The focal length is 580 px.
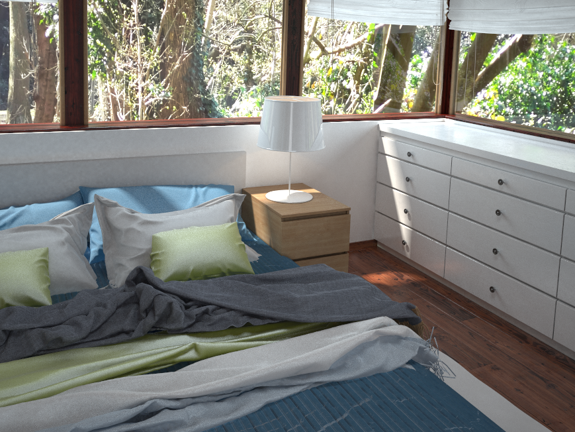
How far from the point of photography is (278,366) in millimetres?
1960

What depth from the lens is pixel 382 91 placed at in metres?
4.08

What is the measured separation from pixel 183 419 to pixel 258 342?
441 mm

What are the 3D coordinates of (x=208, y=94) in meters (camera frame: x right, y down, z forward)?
(-0.49, -0.75, 3.54)

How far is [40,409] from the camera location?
1773mm

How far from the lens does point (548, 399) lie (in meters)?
2.54

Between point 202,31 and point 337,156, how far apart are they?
122cm

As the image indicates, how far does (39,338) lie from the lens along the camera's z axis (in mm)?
2071

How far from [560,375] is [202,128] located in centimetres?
223

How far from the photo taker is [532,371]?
274 cm

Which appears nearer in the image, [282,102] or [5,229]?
[5,229]

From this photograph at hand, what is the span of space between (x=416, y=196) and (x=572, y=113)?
1.06m

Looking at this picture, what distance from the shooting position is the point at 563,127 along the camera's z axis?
11.3ft

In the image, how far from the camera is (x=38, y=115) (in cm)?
316

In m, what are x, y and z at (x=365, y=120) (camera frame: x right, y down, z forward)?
(0.54, -0.65, 3.95)

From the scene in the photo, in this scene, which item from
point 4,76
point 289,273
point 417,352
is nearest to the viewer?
point 417,352

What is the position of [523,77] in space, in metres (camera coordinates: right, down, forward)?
(1.55, -0.89, 3.66)

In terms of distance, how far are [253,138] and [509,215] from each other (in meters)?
1.56

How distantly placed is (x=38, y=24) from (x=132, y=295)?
170 centimetres

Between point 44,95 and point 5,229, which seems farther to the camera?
point 44,95

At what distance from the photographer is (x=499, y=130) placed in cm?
375

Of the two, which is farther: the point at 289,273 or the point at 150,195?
the point at 150,195

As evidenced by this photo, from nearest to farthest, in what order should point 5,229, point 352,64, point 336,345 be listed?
point 336,345
point 5,229
point 352,64
